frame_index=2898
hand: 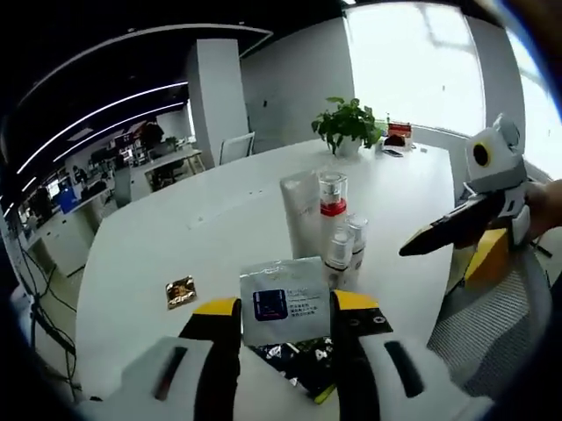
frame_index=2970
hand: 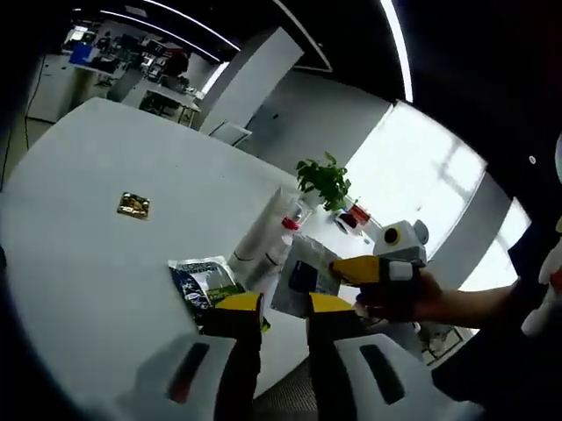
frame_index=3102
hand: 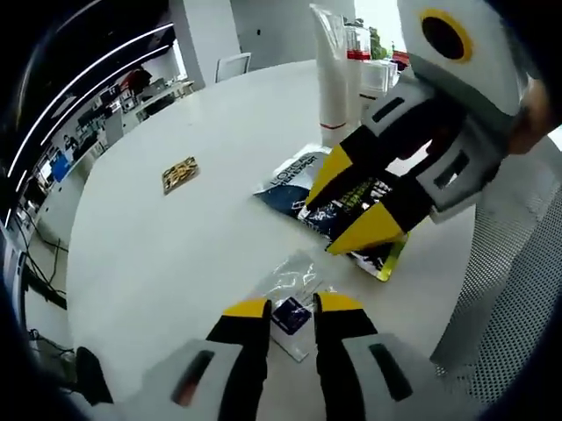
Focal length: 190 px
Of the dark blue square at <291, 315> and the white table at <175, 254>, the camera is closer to the dark blue square.
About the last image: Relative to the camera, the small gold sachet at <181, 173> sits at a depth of 0.25 m.
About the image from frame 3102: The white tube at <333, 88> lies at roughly 0.17 m from the camera.
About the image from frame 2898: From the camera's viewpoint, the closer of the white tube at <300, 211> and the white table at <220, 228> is the white tube.
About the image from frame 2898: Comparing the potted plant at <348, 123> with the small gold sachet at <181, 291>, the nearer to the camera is the small gold sachet.
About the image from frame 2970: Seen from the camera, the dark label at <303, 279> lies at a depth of 0.13 m.
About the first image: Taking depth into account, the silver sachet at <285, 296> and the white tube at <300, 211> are 0.11 m apart.
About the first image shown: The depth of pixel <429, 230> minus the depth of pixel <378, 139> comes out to -0.79 m.
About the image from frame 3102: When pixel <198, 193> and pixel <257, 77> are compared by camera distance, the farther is pixel <257, 77>.
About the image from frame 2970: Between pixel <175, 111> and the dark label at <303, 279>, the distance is 3.67 m.
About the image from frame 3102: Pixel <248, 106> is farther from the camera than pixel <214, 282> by 0.26 m.
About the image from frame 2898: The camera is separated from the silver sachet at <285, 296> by 0.11 m.
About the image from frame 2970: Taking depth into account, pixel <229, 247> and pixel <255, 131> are 3.61 m apart.
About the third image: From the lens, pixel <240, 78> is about 0.80 m away.
